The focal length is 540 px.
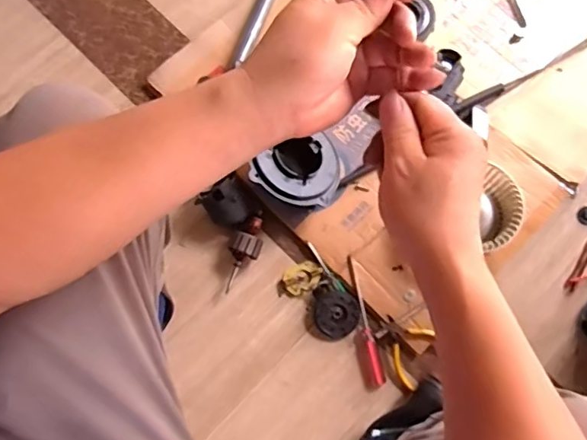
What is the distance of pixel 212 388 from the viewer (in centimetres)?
80.9

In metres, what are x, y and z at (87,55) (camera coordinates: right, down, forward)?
(-0.358, -0.287, 0.919)

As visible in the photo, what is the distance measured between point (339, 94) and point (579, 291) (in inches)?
27.70

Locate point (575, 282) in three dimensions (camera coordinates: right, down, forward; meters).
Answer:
(0.454, 0.101, 0.880)

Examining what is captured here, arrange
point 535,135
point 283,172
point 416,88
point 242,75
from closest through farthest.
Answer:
point 242,75
point 416,88
point 283,172
point 535,135

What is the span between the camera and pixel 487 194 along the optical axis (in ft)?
2.729

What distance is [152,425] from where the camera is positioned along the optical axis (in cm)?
44.1

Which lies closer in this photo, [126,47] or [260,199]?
[260,199]

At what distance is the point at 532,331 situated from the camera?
2.844 ft

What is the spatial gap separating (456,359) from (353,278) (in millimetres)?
505

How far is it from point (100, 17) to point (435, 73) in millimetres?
772

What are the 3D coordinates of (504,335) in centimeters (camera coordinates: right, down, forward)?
(12.3, 6.7, 31.8)

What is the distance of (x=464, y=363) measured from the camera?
329 mm

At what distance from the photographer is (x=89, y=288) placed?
40.0 centimetres

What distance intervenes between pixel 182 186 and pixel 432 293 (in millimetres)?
174

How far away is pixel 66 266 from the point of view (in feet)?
1.119

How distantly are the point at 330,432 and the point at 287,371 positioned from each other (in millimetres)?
108

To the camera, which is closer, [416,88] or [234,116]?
[234,116]

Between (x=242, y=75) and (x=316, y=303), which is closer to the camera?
(x=242, y=75)

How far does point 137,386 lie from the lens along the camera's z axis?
0.434 m

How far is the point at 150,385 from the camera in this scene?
0.439m

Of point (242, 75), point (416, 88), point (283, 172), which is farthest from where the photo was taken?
point (283, 172)

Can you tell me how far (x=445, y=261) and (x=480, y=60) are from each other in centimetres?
72.5
